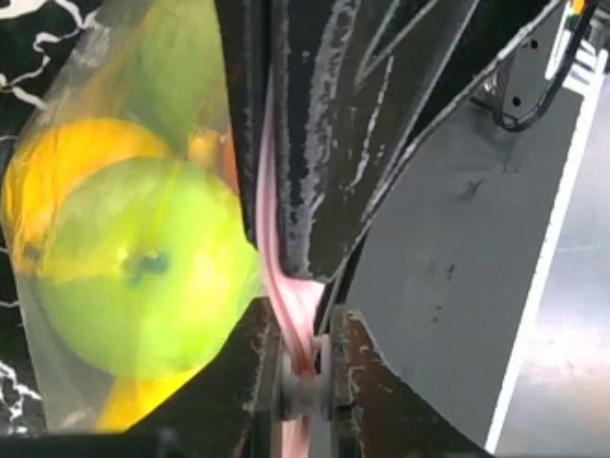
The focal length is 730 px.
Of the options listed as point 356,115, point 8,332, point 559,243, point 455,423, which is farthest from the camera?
point 559,243

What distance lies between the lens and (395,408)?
0.290 feet

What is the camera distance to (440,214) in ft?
1.446

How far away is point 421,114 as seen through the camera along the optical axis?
122 mm

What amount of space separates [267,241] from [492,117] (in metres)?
0.362

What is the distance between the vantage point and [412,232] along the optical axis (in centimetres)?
43.5

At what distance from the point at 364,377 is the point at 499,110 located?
37.4 cm

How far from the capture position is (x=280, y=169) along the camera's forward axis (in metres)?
0.108

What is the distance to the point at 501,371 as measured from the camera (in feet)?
1.485

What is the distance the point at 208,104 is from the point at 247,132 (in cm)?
15.5

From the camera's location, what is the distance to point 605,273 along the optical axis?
482 millimetres

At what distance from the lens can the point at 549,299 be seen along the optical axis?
467 millimetres

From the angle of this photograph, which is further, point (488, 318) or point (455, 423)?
point (488, 318)

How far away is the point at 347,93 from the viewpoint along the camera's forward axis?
0.099 meters

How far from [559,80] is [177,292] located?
30.8cm

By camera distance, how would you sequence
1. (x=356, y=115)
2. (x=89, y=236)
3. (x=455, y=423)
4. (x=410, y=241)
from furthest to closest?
(x=410, y=241), (x=89, y=236), (x=356, y=115), (x=455, y=423)

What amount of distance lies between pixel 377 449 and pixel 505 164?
40.6 cm

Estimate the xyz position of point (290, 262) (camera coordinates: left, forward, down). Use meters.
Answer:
(0.002, 0.118, 0.005)

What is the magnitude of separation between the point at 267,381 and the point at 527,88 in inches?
15.62

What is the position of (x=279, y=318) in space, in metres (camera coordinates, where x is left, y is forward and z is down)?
(0.004, 0.123, 0.015)

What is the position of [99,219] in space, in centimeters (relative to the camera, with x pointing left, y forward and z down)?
(7.3, 25.9, -0.3)

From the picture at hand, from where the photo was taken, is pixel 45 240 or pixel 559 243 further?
pixel 559 243
